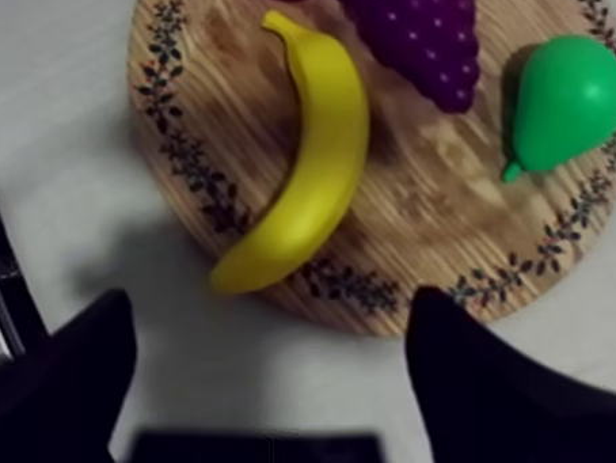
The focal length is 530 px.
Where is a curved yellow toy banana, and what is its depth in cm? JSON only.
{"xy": [288, 236], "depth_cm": 23.1}
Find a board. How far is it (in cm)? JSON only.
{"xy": [468, 235], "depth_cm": 27.2}
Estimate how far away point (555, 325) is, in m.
0.278
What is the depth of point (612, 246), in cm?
28.3
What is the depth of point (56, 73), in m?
0.266
